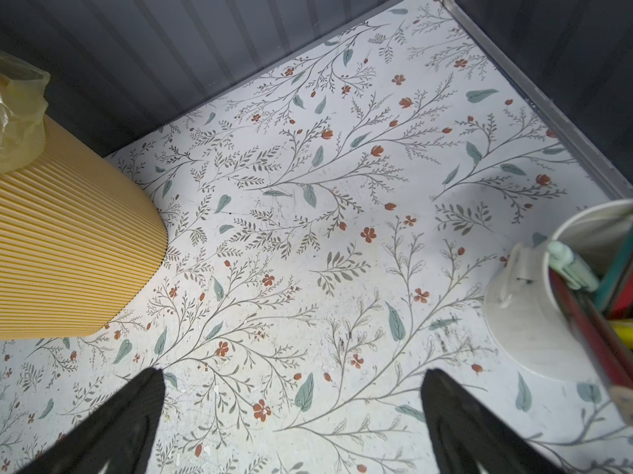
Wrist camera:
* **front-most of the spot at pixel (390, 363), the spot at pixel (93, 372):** spot at pixel (390, 363)
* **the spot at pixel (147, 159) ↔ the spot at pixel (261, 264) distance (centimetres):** 31
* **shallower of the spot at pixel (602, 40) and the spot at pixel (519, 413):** spot at pixel (519, 413)
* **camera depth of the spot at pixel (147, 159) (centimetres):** 45
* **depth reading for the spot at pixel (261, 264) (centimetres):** 33
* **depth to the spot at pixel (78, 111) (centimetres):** 43
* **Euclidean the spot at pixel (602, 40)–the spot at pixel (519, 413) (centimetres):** 33
